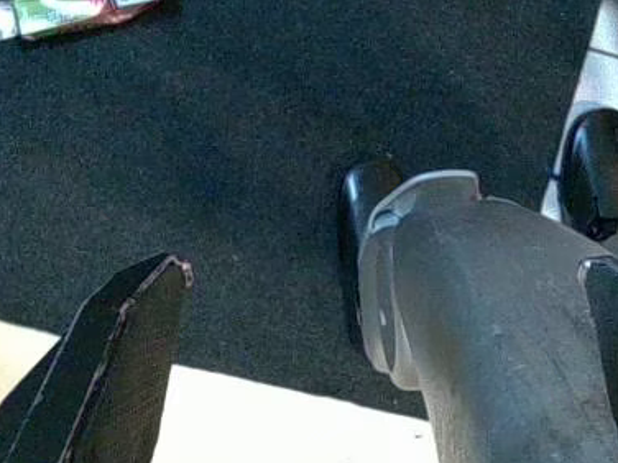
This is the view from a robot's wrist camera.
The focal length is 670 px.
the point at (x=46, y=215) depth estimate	0.633 m.
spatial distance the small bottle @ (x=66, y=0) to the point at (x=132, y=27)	0.058 m.
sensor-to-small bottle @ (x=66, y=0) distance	0.583 m.
